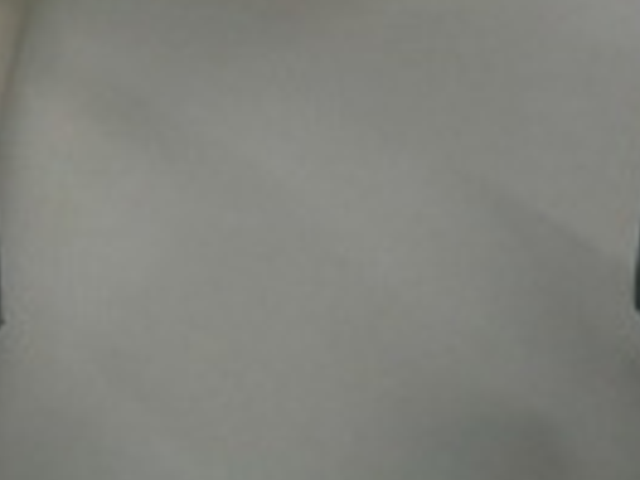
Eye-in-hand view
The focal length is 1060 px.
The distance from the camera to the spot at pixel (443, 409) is 115 millimeters.
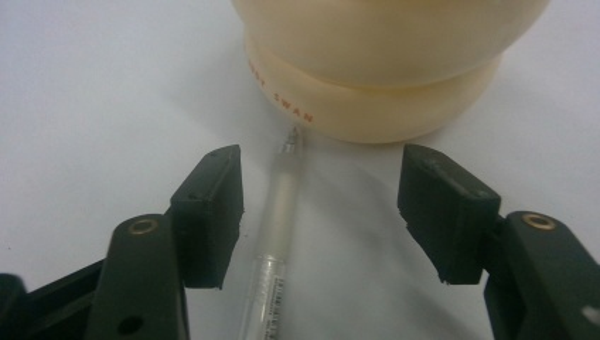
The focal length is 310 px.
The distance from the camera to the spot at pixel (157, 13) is 166 millimeters.
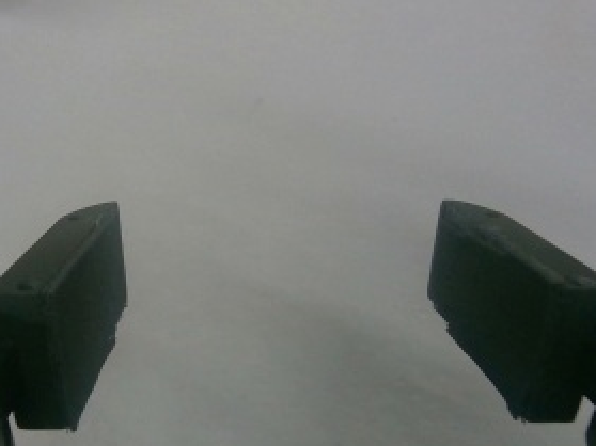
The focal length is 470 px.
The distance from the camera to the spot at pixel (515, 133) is 177 millimeters.
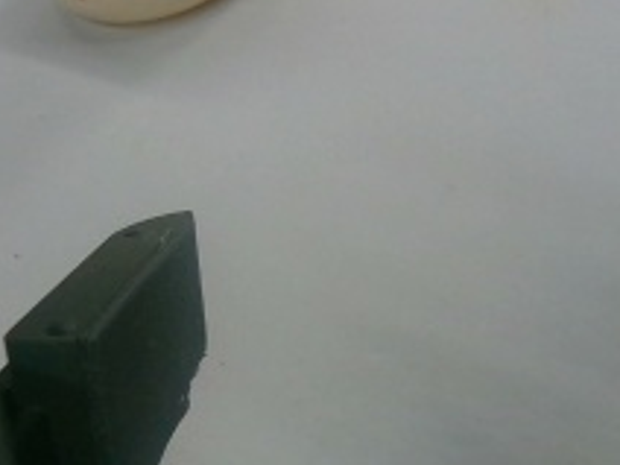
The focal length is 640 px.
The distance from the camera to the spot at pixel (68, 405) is 72 millimeters.
